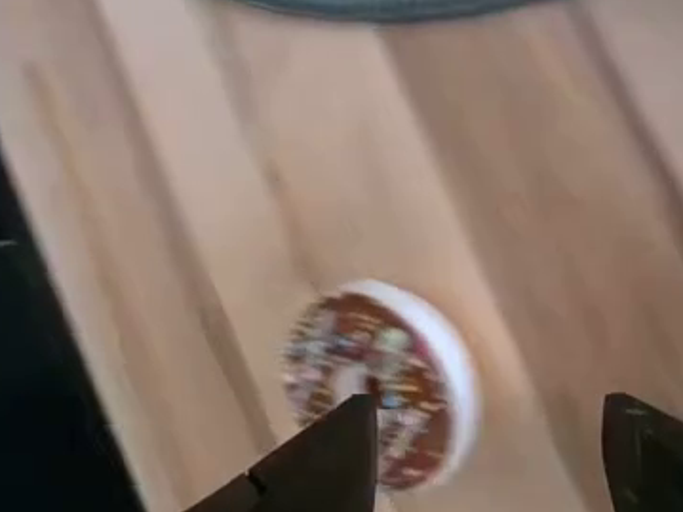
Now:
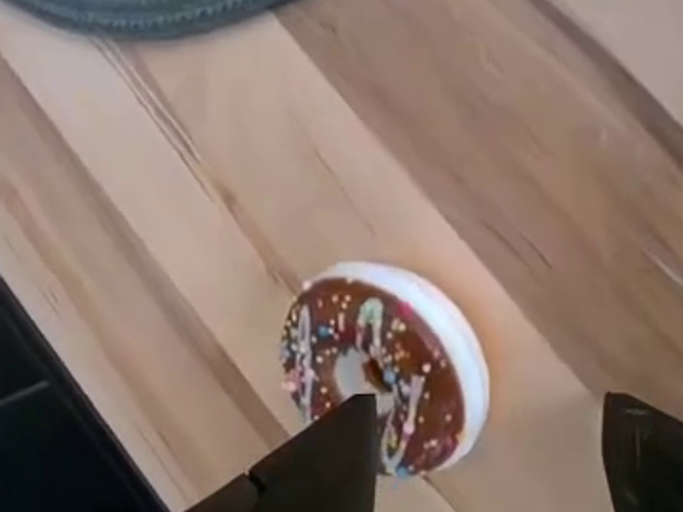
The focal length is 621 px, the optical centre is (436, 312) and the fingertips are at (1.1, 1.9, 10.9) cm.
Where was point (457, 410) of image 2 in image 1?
[443, 445]
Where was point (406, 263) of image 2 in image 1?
[429, 295]
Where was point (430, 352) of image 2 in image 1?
[435, 391]
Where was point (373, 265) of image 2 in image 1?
[399, 290]
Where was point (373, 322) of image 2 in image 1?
[391, 350]
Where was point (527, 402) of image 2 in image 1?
[501, 444]
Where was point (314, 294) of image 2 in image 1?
[339, 304]
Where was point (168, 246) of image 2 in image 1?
[197, 197]
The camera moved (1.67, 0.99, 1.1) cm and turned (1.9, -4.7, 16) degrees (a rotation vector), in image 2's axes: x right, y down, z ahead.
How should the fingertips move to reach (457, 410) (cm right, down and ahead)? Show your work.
Same point in image 1: (443, 445)
Lens distortion: small
Corrected for the turn = (443, 445) rotated by (-1.9, 4.7, -16) degrees = (534, 453)
Shift in x = 534 − 457 = 77 px
Pixels from centre = 534 − 436 = 98 px
Depth = (focal length × move right − pixels from centre × move ahead) ÷ shift = (621 × 1.67 − 98 × 1.1) ÷ 77 = (1037.07 − 107.8) ÷ 77 = 929.27 ÷ 77 = 12.1 cm
Right of the camera = (x − centre x) × depth ÷ focal length = (457 − 436) × 12.1 ÷ 621 = 0.4 cm
Down from the camera = (y − centre y) × depth ÷ focal length = (410 − 312) × 12.1 ÷ 621 = 1.9 cm
Offset = (right, down, depth) − fingertips = (0.4, 1.9, 12.1) − (1.1, 1.9, 10.9) = (-0.7, 0.0, 1.2) cm
Between the fingers? maybe
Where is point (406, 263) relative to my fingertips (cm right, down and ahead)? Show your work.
Same point in image 1: (429, 295)
Lens distortion: small
Corrected for the turn = (429, 295) rotated by (-1.9, 4.7, -16) degrees = (478, 311)
Shift in x = 478 − 406 = 72 px
Pixels from centre = 478 − 436 = 42 px
Depth = (focal length × move right − pixels from centre × move ahead) ÷ shift = (621 × 1.67 − 42 × 1.1) ÷ 72 = (1037.07 − 46.2) ÷ 72 = 990.87 ÷ 72 = 13.8 cm
Right of the camera = (x − centre x) × depth ÷ focal length = (406 − 436) × 13.8 ÷ 621 = -0.7 cm
Down from the camera = (y − centre y) × depth ÷ focal length = (263 − 312) × 13.8 ÷ 621 = -1.1 cm
Offset = (right, down, depth) − fingertips = (-0.7, -1.1, 13.8) − (1.1, 1.9, 10.9) = (-1.8, -3.0, 2.9) cm
Between the fingers? no
